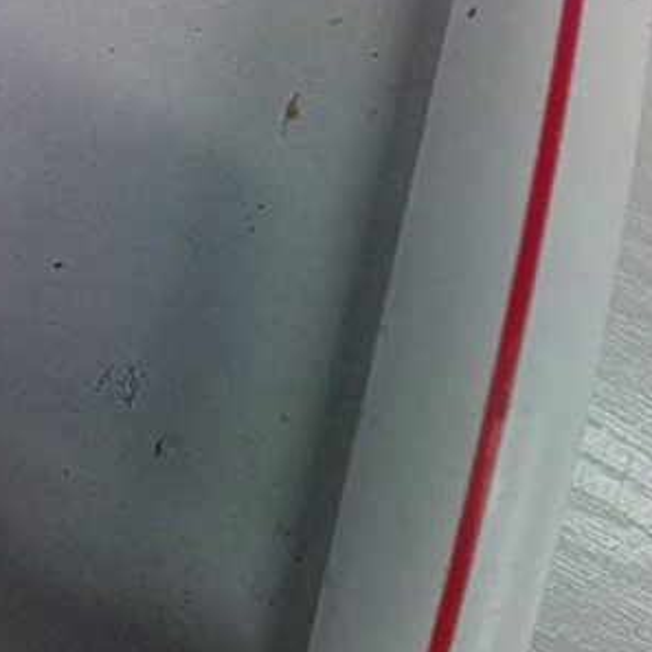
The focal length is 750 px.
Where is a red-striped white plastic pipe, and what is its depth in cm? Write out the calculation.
Position in the image: (510, 240)
Edge pixels: (376, 356), (586, 403)
Size in pixels = √((586 - 376)² + (403 - 356)²) = 215 px
True size ≈ 2.7 cm
Depth = focal length × true size / size in pixels = 750 × 2.7 / 215 = 9.4 cm
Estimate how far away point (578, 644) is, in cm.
9.5
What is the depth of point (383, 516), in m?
0.088
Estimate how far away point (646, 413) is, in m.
0.096
